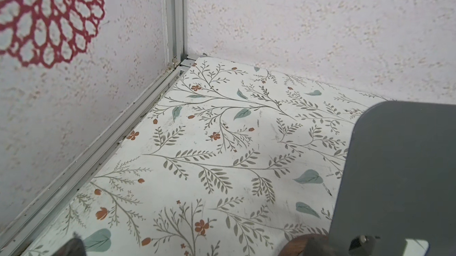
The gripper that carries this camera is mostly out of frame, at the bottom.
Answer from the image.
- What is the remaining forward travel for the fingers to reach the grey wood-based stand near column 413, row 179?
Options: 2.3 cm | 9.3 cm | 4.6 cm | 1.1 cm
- 2.3 cm
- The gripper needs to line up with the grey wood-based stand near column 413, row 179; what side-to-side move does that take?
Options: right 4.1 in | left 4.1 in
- right 4.1 in
